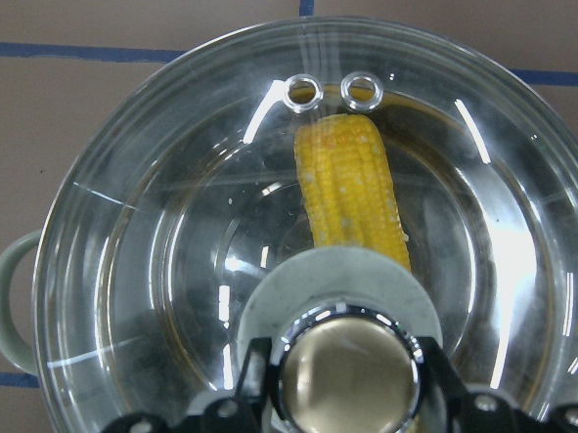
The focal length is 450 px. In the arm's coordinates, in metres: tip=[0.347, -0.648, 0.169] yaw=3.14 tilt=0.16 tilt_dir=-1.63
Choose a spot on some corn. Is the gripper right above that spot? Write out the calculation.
Corn: pixel (343, 174)
Going straight down, the gripper lands at: (341, 362)
Gap right in the picture ≈ 0.008 m
Gap up in the picture ≈ 0.072 m
Picture right, in the arm's axes = (cos(yaw), sin(yaw)) = (cos(3.14), sin(3.14)) = (-1.000, 0.002)
Picture up, in the arm's axes = (-sin(yaw), cos(yaw)) = (-0.002, -1.000)
Move = gap right × picture right + gap up × picture up = 0.008 × (-1.000, 0.002) + 0.072 × (-0.002, -1.000) = (-0.008, -0.072) m
Target = tip + move = (0.347, -0.648) + (-0.008, -0.072) = (0.339, -0.720) m
Distance to move = √((-0.008)² + (-0.072)²) = 0.072 m
Lined up (within 0.02 m)? 0.072 ≥ 0.02, so no
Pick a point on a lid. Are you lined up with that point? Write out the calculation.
Lid: pixel (179, 208)
Going straight down, the gripper lands at: (341, 362)
Gap right in the picture ≈ -0.077 m
Gap up in the picture ≈ 0.058 m
Picture right, in the arm's axes = (cos(yaw), sin(yaw)) = (cos(3.14), sin(3.14)) = (-1.000, 0.002)
Picture up, in the arm's axes = (-sin(yaw), cos(yaw)) = (-0.002, -1.000)
Move = gap right × picture right + gap up × picture up = -0.077 × (-1.000, 0.002) + 0.058 × (-0.002, -1.000) = (0.077, -0.058) m
Target = tip + move = (0.347, -0.648) + (0.077, -0.058) = (0.424, -0.706) m
Distance to move = √(0.077² + (-0.058)²) = 0.096 m
Lined up (within 0.02 m)? 0.096 ≥ 0.02, so no
